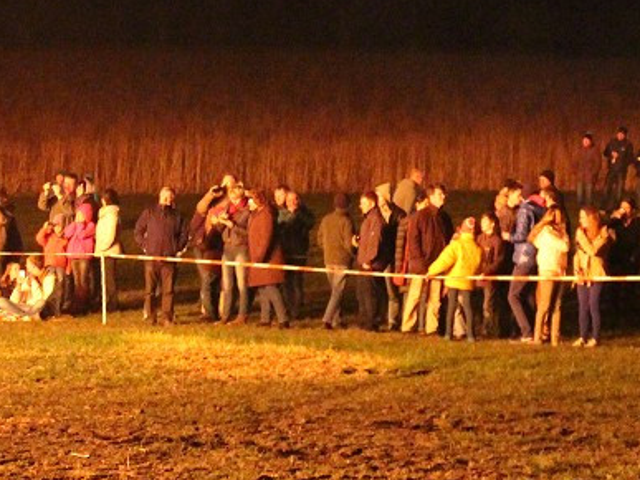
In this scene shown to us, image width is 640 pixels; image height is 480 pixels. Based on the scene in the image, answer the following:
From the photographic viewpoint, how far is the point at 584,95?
143 feet

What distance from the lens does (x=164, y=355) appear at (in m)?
19.1

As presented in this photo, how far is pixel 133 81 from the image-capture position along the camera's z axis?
4305 cm

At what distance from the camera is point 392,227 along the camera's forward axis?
69.9ft

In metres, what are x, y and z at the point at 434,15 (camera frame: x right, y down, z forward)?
(5.01, -9.85, 75.66)

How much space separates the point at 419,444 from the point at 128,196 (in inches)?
1080

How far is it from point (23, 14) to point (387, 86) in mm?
24174

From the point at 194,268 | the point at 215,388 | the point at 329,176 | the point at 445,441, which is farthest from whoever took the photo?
the point at 329,176

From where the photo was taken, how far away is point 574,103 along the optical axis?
43559 millimetres

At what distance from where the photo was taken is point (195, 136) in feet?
139

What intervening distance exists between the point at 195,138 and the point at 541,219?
22.9 meters

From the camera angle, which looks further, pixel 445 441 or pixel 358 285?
pixel 358 285

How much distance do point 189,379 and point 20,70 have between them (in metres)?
26.9

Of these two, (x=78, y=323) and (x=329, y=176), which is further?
(x=329, y=176)

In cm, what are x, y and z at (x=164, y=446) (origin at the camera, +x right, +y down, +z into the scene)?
(-123, 165, 1397)

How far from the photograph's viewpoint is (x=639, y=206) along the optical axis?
31.4m

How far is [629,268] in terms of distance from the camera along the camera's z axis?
843 inches

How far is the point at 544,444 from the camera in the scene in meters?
13.6

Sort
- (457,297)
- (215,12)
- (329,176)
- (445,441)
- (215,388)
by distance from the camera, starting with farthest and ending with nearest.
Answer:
(215,12) > (329,176) > (457,297) > (215,388) > (445,441)

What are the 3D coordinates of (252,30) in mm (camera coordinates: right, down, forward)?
(-2649, -8301, 69149)

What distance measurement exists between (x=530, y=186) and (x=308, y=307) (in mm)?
19382

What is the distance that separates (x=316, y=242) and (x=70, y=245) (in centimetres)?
970

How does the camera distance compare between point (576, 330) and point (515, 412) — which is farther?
point (576, 330)
